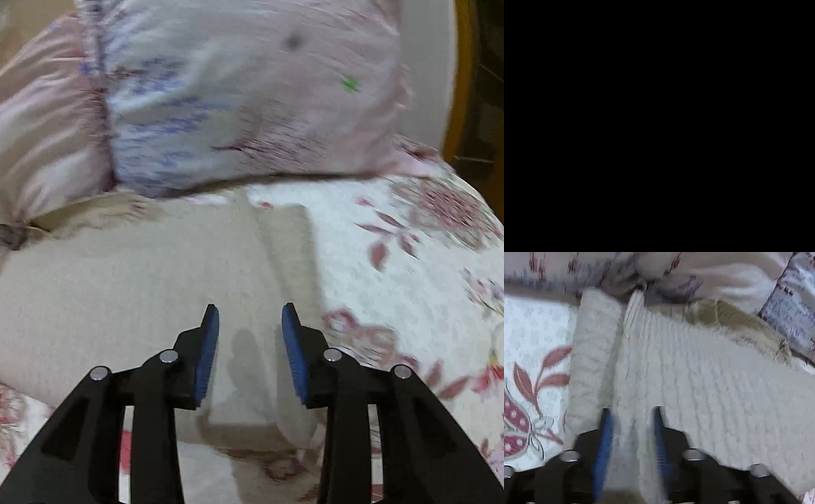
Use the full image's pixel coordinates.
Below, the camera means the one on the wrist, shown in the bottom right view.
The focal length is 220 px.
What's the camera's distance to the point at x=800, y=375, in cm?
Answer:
34.8cm
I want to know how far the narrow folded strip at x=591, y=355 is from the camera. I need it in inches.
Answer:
6.4in
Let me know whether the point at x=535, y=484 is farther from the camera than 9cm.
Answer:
no
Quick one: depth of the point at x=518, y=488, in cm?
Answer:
6.1cm
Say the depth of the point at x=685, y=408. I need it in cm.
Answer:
17.2cm
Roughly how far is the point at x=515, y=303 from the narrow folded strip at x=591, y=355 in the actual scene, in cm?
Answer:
10.6cm
